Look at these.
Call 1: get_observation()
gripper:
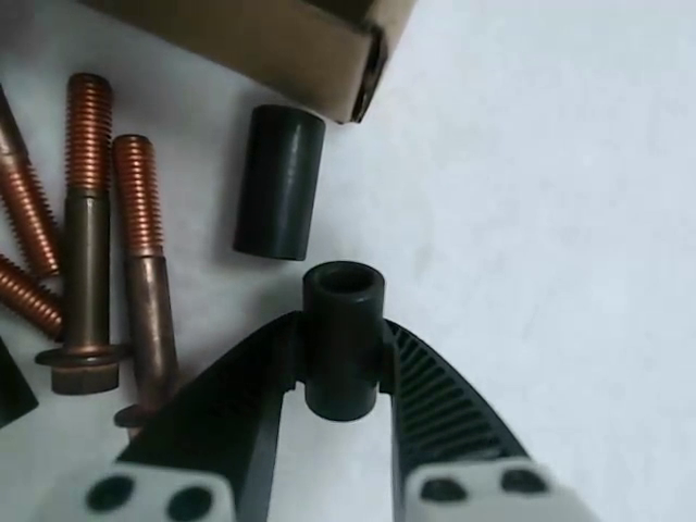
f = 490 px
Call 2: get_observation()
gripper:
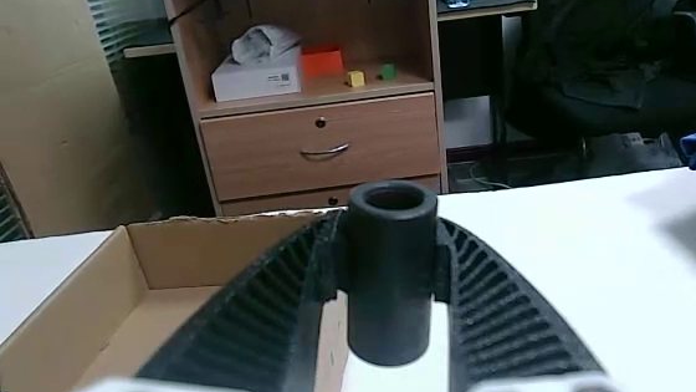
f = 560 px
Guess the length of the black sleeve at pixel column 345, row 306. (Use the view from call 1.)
about 1.5 inches
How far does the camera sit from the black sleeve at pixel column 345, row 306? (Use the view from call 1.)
about 4.2 inches
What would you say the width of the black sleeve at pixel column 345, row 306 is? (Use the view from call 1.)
about 0.8 inches
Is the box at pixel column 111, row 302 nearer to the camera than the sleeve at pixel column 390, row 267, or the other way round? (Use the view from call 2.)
the sleeve
